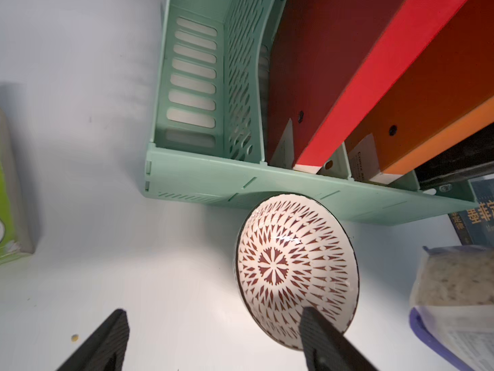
The horizontal offset in the image from the tool tip to the small round patterned ceramic bowl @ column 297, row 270 is 8.3 cm right.
